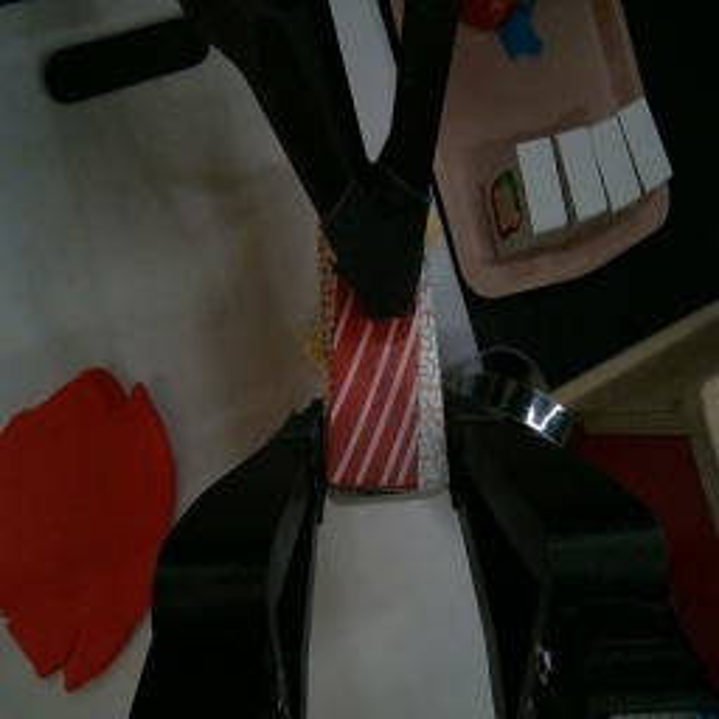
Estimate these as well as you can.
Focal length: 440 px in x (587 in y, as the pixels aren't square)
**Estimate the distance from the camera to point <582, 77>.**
29.8 cm

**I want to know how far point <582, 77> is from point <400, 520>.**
25.4 cm

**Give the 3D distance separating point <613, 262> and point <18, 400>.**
34.1 cm

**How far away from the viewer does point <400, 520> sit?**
23.4 cm

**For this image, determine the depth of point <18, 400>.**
20.6 cm

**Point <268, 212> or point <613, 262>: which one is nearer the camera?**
point <268, 212>

